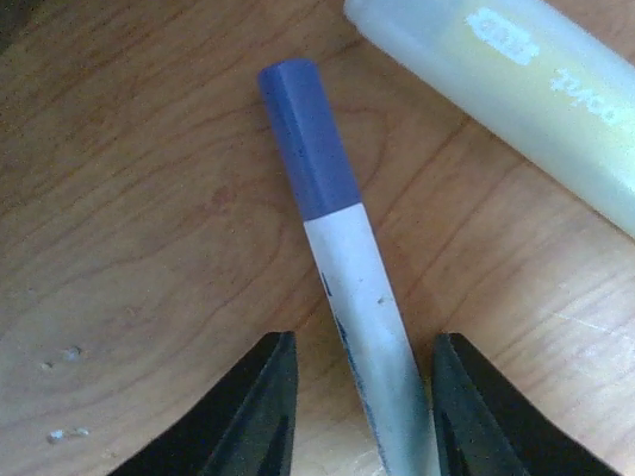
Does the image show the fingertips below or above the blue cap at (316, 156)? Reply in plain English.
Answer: The fingertips appear below the blue cap at (316, 156) in the image.
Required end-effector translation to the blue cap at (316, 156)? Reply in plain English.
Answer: 0.9 centimeters to the left, 4.1 centimeters up and 1.1 centimeters forward in the hand's frame.
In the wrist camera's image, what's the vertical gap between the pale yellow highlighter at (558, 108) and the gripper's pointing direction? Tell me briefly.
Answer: 5.1 centimeters up in the wrist view.
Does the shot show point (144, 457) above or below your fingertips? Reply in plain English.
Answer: Point (144, 457) appears below the fingertips in the shot.
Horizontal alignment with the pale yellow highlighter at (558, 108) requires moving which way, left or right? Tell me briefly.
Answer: right
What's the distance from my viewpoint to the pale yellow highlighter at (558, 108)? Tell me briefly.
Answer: Estimated at 8.0 centimeters.
